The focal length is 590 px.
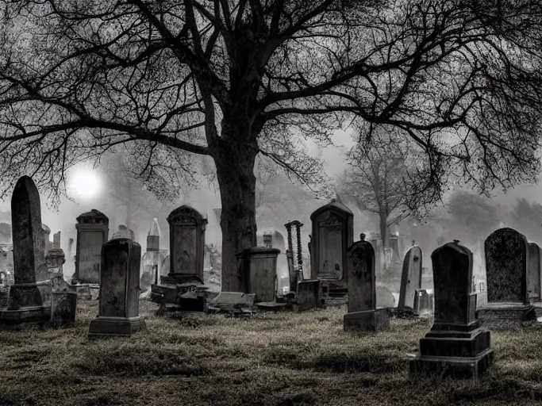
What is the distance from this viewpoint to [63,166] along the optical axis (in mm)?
16489

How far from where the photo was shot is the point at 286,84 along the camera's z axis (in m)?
17.5

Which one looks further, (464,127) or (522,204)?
(522,204)

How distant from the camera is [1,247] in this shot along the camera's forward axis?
87.8 feet

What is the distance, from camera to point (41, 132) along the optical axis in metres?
14.9

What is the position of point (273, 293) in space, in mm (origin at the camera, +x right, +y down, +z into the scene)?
(57, 2186, 14212)

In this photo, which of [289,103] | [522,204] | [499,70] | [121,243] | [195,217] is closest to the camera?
[121,243]

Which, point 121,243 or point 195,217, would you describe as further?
point 195,217

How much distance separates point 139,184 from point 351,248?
40646 mm

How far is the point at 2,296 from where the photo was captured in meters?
13.1

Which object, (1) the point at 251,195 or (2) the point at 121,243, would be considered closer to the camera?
(2) the point at 121,243

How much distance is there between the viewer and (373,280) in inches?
392

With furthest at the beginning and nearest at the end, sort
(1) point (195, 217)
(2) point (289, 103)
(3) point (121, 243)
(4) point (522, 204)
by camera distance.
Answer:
(4) point (522, 204)
(2) point (289, 103)
(1) point (195, 217)
(3) point (121, 243)

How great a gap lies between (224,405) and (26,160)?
41.9 feet

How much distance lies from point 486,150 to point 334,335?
8.50 metres

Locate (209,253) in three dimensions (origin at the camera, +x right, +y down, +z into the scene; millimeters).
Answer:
(-3180, 2622, 30712)

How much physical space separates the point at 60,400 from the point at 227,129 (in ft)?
35.2

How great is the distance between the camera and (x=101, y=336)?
343 inches

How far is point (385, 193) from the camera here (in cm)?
3255

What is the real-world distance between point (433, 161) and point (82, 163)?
40.7 meters

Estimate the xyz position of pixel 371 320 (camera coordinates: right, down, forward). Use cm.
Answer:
(161, 188, 943)

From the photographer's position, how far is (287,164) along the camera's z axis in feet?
65.4

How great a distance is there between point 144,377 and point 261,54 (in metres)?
10.1
